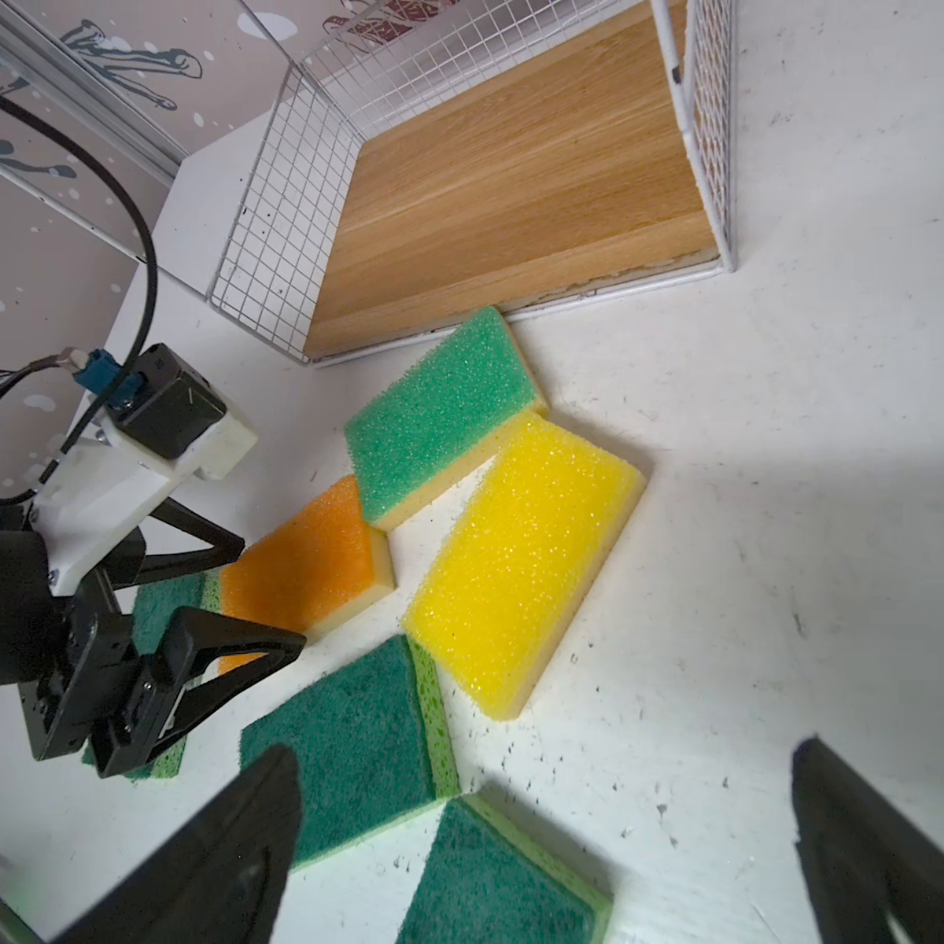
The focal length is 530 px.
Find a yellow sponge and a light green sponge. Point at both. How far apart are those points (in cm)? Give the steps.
Yellow sponge: pixel (502, 591), depth ≈ 23.4 cm
Light green sponge: pixel (429, 430), depth ≈ 29.4 cm
Difference in the image plane ≈ 8.3 cm
Depth difference = 29.4 - 23.4 = 6.0 cm
Distance = √(difference in the image plane² + depth difference²) = √(8.3² + 6.0²) = 10.2 cm
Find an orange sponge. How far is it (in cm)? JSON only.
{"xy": [307, 578], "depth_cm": 29.7}
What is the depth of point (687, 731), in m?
0.199
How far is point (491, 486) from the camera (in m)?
0.255
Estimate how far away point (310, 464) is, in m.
0.360
